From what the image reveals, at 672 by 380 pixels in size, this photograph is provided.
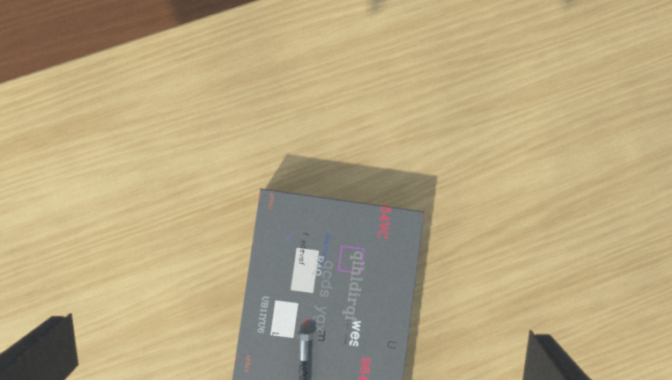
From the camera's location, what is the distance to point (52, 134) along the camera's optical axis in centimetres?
28.2

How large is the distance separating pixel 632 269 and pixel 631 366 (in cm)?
6.1

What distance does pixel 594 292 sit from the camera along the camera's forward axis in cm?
30.3

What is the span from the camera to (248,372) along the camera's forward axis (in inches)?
10.13

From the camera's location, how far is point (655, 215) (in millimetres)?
309

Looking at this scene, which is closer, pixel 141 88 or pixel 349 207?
pixel 349 207

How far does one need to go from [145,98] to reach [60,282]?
0.12 meters

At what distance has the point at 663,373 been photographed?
0.30 metres

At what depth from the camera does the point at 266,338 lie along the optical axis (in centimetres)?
25.9

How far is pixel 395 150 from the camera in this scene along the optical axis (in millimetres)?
298

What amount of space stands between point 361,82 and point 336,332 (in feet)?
0.51

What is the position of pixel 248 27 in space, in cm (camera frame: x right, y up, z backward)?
(-5.5, 10.3, -29.5)

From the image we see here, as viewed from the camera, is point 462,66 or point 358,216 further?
point 462,66

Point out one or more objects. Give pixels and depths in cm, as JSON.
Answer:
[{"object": "box", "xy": [329, 296], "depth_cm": 26.3}, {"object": "bolt", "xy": [303, 357], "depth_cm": 25.4}]

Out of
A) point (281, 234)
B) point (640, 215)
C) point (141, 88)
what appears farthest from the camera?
point (640, 215)

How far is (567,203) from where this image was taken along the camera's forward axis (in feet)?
1.00

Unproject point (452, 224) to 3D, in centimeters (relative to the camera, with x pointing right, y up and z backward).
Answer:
(7.4, -2.2, -29.8)

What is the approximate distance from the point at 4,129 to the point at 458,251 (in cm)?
29.0
